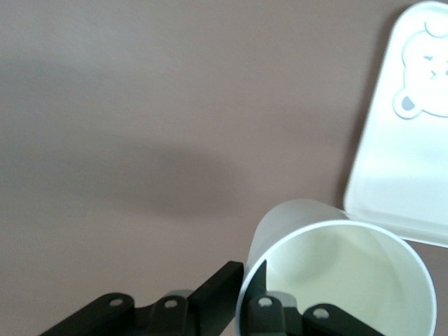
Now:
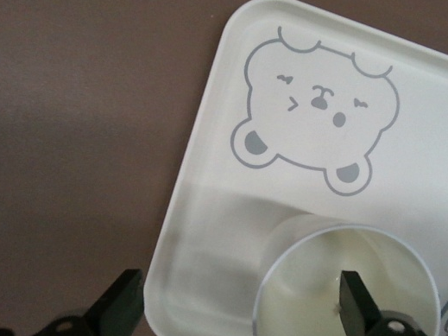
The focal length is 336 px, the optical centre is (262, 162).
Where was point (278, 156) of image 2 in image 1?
[422, 111]
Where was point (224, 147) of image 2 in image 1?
[388, 108]
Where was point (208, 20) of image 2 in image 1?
[375, 20]
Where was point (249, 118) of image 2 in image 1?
[404, 87]
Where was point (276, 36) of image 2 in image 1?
[423, 28]
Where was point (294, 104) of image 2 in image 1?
[434, 75]
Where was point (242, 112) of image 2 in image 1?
[399, 83]
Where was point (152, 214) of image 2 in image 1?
[342, 154]
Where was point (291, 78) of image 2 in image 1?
[432, 57]
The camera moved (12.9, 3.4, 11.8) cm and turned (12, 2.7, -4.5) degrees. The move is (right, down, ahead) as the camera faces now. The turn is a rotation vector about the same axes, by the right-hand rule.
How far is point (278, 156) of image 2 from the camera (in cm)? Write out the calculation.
Match in image 1: (422, 111)
Lens distortion: small
With the camera's turn undone = (422, 111) rotated by (-12, -2.7, 4.5) degrees = (403, 194)
Disparity in x = 403 − 278 = 125 px
Pixels from centre = 403 − 262 = 141 px
Depth = (focal length × move right − pixels from centre × move ahead) ÷ disparity = (336 × 12.9 − 141 × 11.8) ÷ 125 = (4334.4 − 1663.8) ÷ 125 = 2670.6 ÷ 125 = 21.4 cm
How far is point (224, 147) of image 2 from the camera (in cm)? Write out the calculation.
Match in image 1: (388, 108)
Lens distortion: small
With the camera's turn undone = (388, 108) rotated by (-12, -2.7, 4.5) degrees = (370, 188)
Disparity in x = 370 − 224 = 146 px
Pixels from centre = 370 − 262 = 108 px
Depth = (focal length × move right − pixels from centre × move ahead) ÷ disparity = (336 × 12.9 − 108 × 11.8) ÷ 146 = (4334.4 − 1274.4) ÷ 146 = 3060 ÷ 146 = 21.0 cm
